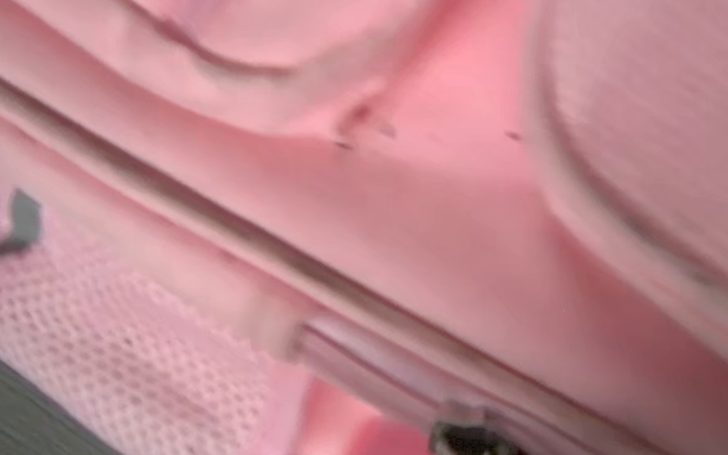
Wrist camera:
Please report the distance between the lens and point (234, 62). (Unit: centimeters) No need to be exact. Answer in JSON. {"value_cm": 9}
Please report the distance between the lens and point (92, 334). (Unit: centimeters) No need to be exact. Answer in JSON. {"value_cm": 15}
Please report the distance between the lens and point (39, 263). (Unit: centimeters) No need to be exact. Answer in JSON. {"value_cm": 15}
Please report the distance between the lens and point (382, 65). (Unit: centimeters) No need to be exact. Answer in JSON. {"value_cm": 8}
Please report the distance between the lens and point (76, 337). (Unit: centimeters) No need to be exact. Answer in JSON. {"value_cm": 15}
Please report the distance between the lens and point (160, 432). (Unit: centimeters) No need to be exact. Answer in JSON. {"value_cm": 14}
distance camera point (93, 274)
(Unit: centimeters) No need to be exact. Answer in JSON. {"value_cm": 14}
